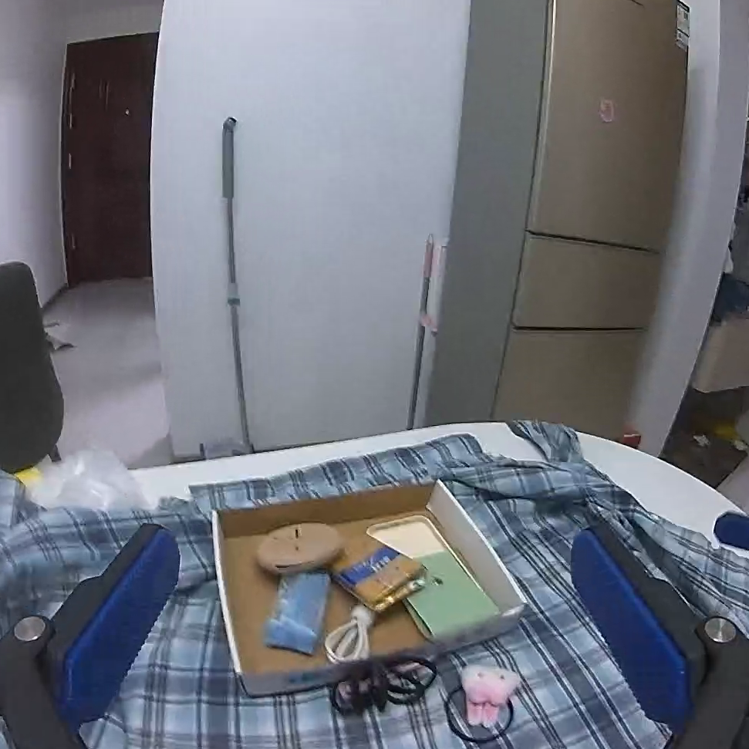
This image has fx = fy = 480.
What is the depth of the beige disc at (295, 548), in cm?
42.7
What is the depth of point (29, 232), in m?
2.559
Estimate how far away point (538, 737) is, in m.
0.277
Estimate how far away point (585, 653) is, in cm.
34.9
